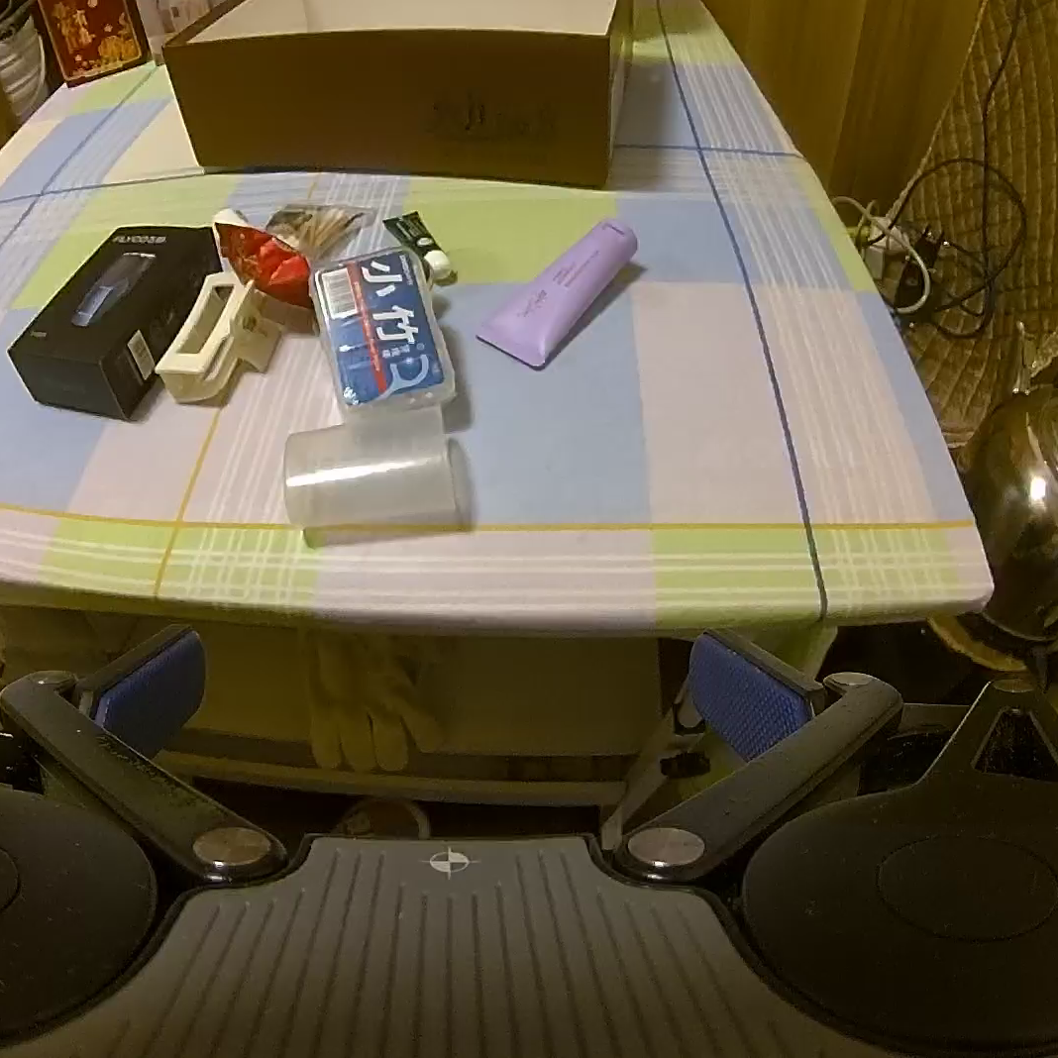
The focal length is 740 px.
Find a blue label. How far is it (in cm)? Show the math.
Pixel: (387, 335)
Edges: (329, 339), (428, 314)
Size in the image = sqrt((428 - 329)^2 + (339 - 314)^2) = 102 px
True size ≈ 4.9 cm
Distance from the camera = focal length * true size / size in the image = 740 * 4.9 / 102 = 35.5 cm
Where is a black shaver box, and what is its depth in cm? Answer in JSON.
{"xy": [119, 324], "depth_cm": 37.4}
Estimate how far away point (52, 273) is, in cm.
49.7
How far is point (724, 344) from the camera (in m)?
0.382
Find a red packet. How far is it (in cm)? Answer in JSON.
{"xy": [266, 256], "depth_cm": 39.1}
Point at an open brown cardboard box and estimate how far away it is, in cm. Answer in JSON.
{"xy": [394, 108], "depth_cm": 47.9}
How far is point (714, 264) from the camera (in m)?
0.428
